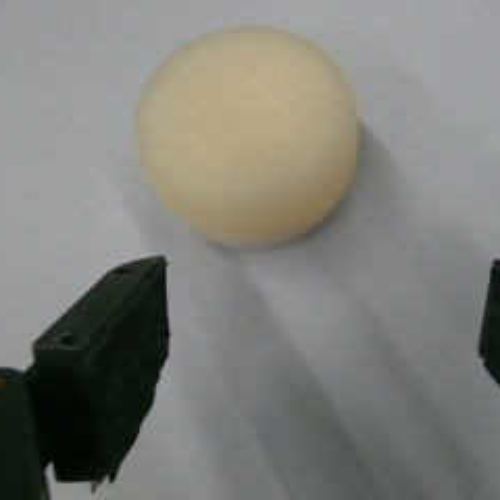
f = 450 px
The soap bar: how wide?
(A) 0.101 metres
(B) 0.062 metres
B

Could you estimate how far the soap bar is from the camera?
(A) 0.121 metres
(B) 0.195 metres
A

